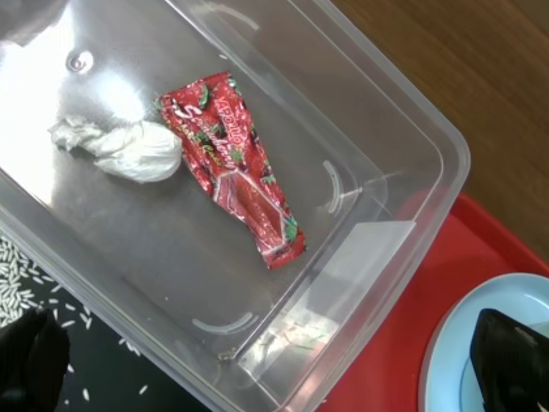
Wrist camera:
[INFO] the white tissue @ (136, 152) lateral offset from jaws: Left: 8cm.
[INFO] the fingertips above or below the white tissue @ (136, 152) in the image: Below.
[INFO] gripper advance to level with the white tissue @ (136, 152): 16cm.
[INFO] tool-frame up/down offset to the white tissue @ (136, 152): Down: 2cm.
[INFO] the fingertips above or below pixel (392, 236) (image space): Below.
